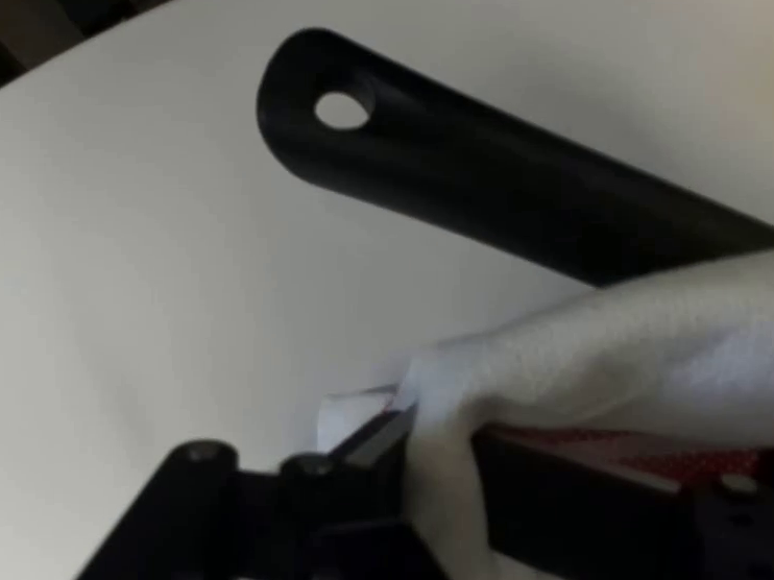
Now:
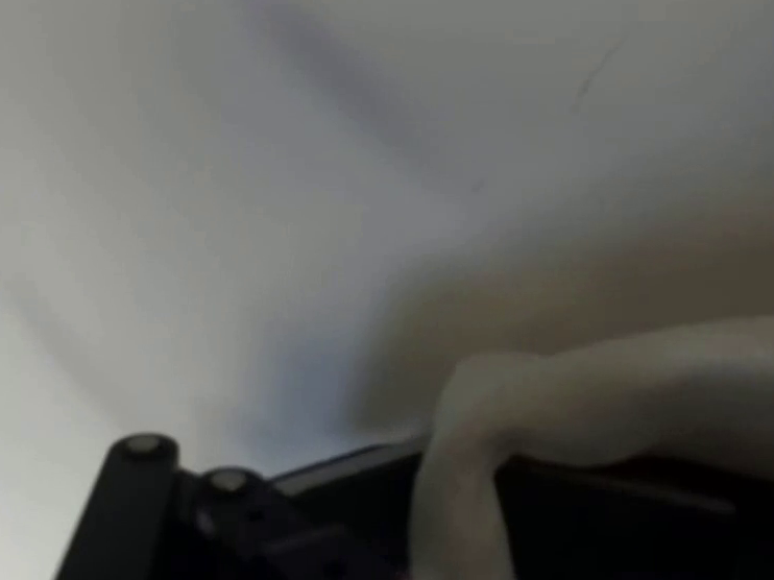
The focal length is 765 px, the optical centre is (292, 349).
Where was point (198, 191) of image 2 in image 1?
[247, 431]
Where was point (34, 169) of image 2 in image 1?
[142, 380]
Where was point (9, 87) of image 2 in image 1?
[144, 321]
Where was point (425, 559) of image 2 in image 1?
on the gripper
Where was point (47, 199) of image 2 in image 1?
[144, 402]
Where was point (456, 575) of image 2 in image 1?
on the gripper
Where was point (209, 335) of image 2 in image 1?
hidden
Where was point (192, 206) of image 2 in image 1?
[240, 439]
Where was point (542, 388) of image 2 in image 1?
moved
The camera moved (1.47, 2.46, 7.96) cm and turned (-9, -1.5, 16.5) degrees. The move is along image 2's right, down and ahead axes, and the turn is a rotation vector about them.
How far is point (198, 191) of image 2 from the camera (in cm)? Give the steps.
In image 1: (247, 431)
Lens distortion: small
With the camera's turn undone = (247, 431) rotated by (9, 1.5, -16.5) degrees = (275, 319)
Shift in y = 319 - 191 = 128 px
Pixels from centre = 319 - 349 = -30 px
Depth = (focal length * move down - pixels from centre * move ahead) / shift = (765 * 2.46 - (-30) * 7.96) / 128 = (1881.9 - (-238.8)) / 128 = 2120.7 / 128 = 16.6 cm
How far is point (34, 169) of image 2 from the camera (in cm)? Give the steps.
In image 1: (142, 380)
Lens distortion: small
With the camera's turn undone = (142, 380) rotated by (9, 1.5, -16.5) degrees = (160, 300)
Shift in y = 300 - 169 = 131 px
Pixels from centre = 300 - 349 = -49 px
Depth = (focal length * move down - pixels from centre * move ahead) / shift = (765 * 2.46 - (-49) * 7.96) / 131 = (1881.9 - (-390.04)) / 131 = 2271.94 / 131 = 17.3 cm
